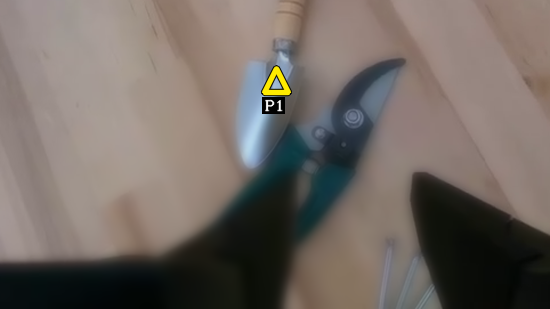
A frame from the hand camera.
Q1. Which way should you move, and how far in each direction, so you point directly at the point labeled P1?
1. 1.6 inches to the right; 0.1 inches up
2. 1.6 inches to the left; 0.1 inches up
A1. 2. 1.6 inches to the left; 0.1 inches up

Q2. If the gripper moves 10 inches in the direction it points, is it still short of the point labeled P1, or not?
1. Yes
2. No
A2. 2. No

